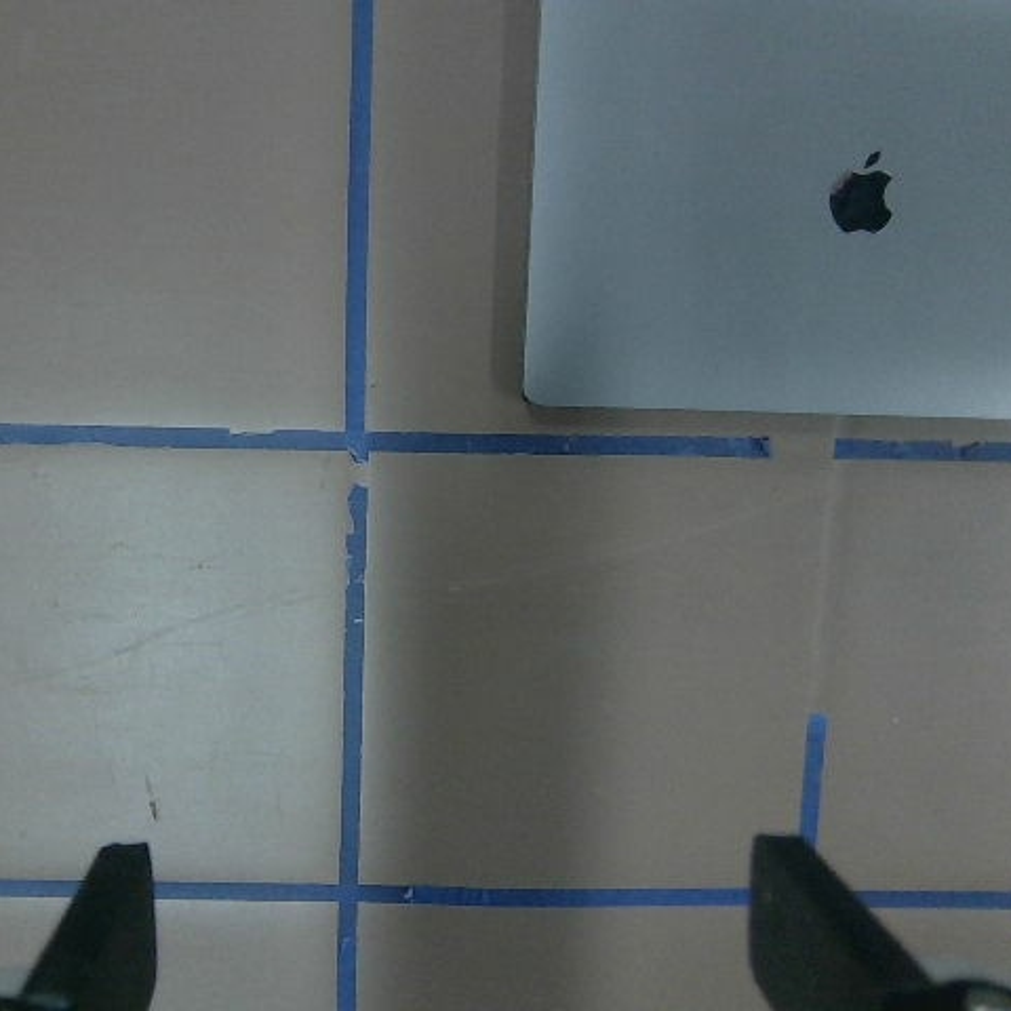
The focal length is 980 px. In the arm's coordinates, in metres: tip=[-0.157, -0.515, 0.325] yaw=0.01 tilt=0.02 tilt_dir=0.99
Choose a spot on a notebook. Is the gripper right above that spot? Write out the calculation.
Notebook: at (786, 211)
Where the gripper would land: (391, 562)
Error right in the picture ≈ 0.191 m
Error up in the picture ≈ 0.166 m
Picture right, in the arm's axes = (cos(yaw), sin(yaw)) = (cos(0.01), sin(0.01)) = (1.000, 0.010)
Picture up, in the arm's axes = (-sin(yaw), cos(yaw)) = (-0.010, 1.000)
Move = error right × picture right + error up × picture up = 0.191 × (1.000, 0.010) + 0.166 × (-0.010, 1.000) = (0.189, 0.168) m
Goal = tip + move = (-0.157, -0.515) + (0.189, 0.168) = (0.032, -0.347) m
Length of the move = √(0.189² + 0.168²) = 0.253 m
Lined up (within 0.02 m)? 0.253 ≥ 0.02, so no
